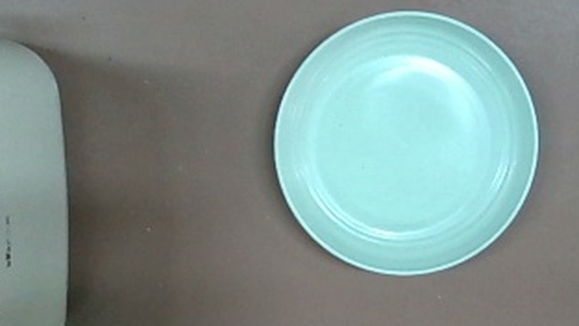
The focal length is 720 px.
Prompt: Suppose the lens faces north horizontally: is the mint-green plate at (406,123) more to the east or west of the image centre?
Response: east

Prompt: Someone sees this photo reflected in a mirror. Which half, left or right, should they look at to find the part of the mint-green plate at (406,123)?
Response: left

